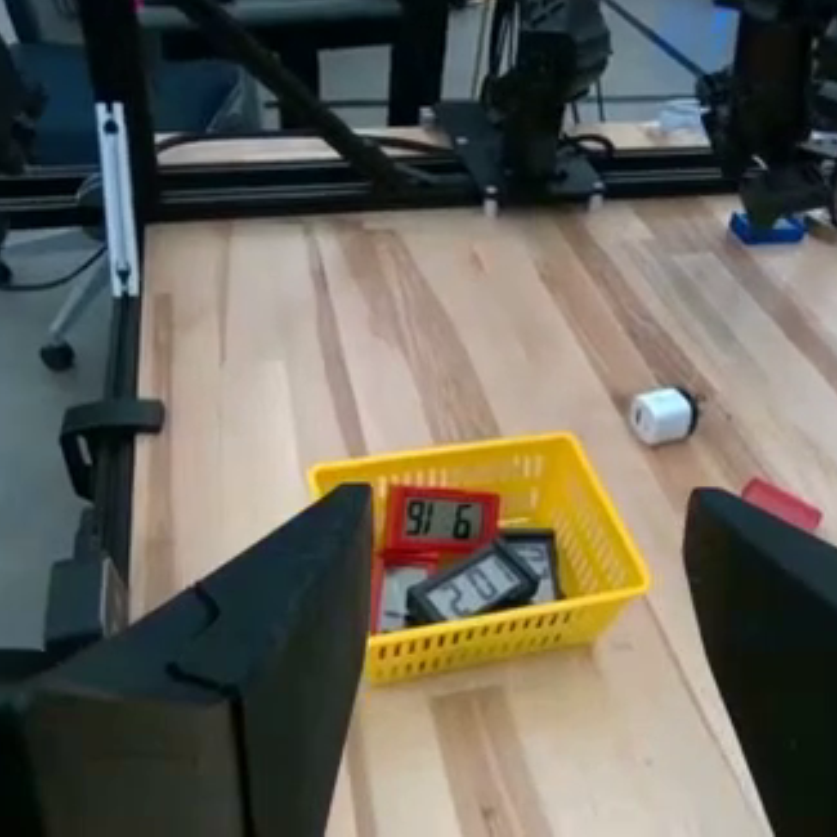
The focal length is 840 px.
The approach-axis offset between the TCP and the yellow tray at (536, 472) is 33.8 centimeters.
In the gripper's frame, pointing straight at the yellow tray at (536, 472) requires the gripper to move down.
